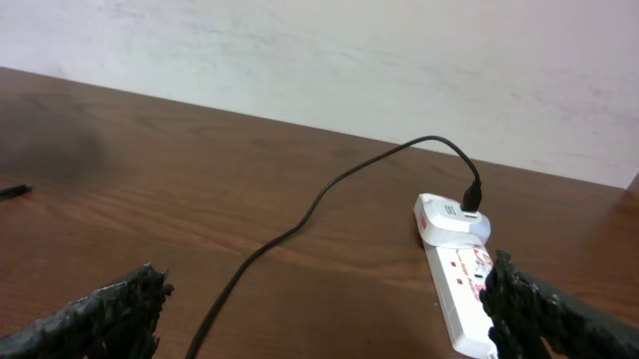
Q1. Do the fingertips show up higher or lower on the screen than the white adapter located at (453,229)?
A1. lower

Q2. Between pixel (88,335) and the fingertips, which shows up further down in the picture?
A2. pixel (88,335)

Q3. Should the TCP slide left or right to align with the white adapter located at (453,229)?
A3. right

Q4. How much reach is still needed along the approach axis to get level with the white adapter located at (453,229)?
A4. 0.206 m

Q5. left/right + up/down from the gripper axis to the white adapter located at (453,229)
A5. right 0.138 m; down 0.113 m

